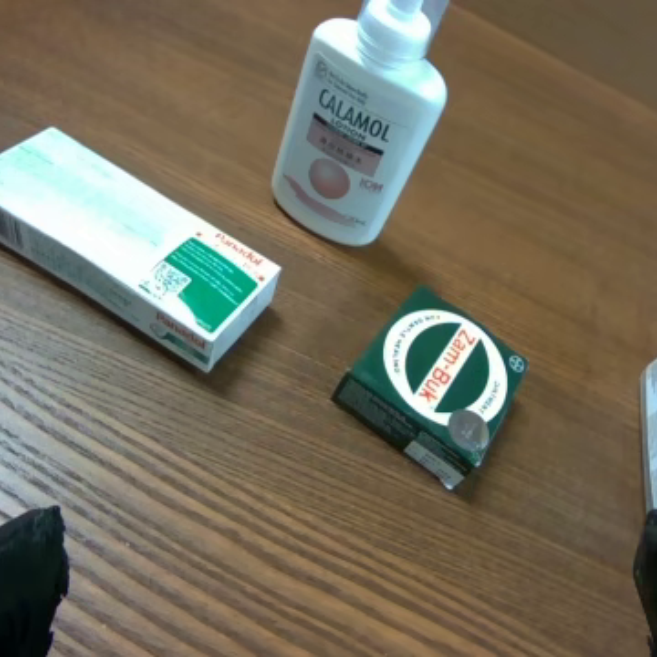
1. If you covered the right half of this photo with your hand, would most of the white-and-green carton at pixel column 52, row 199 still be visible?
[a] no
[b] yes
b
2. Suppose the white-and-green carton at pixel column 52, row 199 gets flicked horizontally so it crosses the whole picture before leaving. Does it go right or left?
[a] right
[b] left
a
